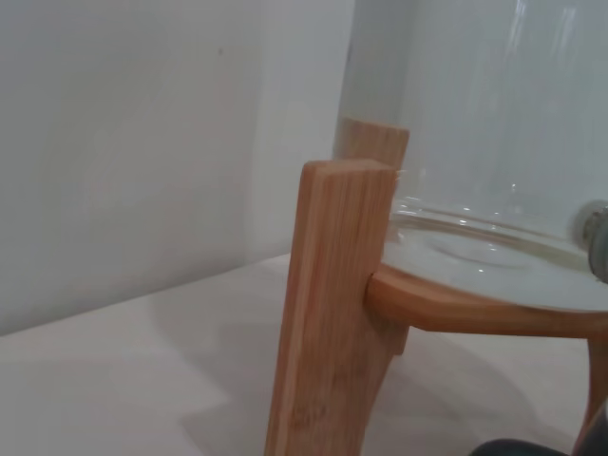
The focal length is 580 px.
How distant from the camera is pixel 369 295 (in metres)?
0.217

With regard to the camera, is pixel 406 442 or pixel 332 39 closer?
pixel 406 442

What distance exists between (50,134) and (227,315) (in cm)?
15.2

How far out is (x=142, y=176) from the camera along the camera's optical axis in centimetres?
37.3

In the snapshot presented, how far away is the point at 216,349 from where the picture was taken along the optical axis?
1.110 feet

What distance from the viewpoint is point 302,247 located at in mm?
197

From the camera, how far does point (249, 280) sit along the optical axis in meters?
0.431

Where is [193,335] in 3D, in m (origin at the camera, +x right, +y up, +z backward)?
(-0.063, -0.063, -0.348)

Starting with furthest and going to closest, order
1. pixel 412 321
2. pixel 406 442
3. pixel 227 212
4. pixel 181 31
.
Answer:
1. pixel 227 212
2. pixel 181 31
3. pixel 406 442
4. pixel 412 321

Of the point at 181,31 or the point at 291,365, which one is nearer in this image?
the point at 291,365

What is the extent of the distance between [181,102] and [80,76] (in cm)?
7.2

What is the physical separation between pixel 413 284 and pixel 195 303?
0.211m

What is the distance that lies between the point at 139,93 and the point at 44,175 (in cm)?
7.4

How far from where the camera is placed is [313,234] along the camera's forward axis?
0.194 m

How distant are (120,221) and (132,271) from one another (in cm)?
3.9

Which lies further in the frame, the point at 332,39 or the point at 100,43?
the point at 332,39

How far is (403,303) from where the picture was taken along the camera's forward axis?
0.205 meters

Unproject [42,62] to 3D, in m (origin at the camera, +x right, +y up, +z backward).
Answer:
(-0.131, 0.087, -0.301)

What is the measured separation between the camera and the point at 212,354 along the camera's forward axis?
13.09 inches

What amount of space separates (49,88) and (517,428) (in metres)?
0.307

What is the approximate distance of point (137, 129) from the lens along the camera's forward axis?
1.175 feet

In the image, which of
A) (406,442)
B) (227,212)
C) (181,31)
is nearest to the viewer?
(406,442)

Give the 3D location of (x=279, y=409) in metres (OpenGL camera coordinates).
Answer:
(-0.007, -0.069, -0.222)
